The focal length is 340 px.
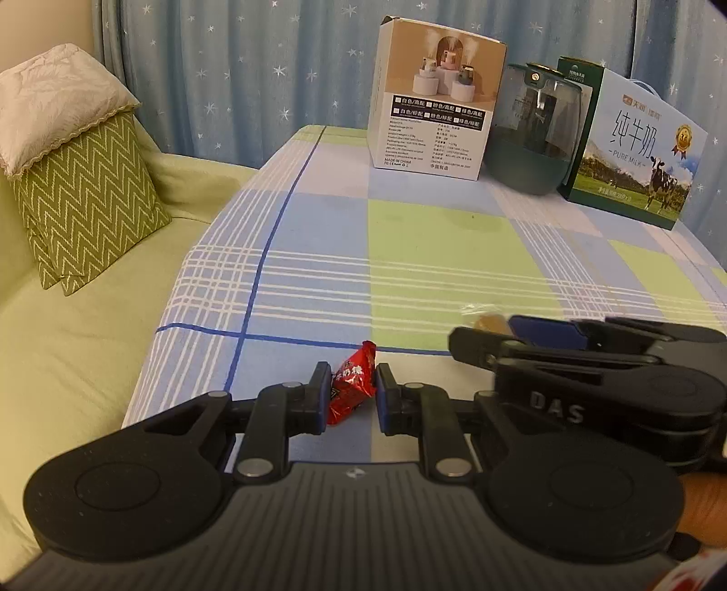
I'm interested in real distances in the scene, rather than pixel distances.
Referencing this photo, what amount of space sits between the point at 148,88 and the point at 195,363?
108.7 cm

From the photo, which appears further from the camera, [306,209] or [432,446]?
[306,209]

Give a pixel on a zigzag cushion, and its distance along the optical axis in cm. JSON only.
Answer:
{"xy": [87, 205], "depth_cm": 61.7}

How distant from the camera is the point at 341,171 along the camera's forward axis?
1.207 feet

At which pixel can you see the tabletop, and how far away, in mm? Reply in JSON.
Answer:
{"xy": [432, 255], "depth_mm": 263}

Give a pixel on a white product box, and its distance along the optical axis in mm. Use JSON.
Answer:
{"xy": [436, 100], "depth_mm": 329}

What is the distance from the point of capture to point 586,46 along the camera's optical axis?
15.05 inches

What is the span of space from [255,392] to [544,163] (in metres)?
0.400

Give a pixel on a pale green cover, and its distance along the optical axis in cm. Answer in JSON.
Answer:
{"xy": [91, 318], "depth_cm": 57.9}

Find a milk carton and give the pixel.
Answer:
(636, 150)

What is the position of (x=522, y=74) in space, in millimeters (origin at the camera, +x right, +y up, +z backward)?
(196, 249, -305)

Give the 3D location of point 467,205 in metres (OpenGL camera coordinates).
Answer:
(0.118, 0.086, -0.336)

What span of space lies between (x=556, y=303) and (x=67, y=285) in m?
0.943

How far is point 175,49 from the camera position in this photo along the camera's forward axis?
2.370 ft

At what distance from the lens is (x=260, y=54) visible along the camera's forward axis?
0.693 meters

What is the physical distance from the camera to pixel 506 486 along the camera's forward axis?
5.1 centimetres

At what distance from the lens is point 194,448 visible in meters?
0.063

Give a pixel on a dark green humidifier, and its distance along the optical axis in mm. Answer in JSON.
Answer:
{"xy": [532, 137], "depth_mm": 355}

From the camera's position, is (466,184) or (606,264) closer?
(606,264)

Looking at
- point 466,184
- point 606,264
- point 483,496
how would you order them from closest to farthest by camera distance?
1. point 483,496
2. point 606,264
3. point 466,184

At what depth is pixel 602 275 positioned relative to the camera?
0.269 m

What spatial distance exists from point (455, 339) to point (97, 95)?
0.952 meters

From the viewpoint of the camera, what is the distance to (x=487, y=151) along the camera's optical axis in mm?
387
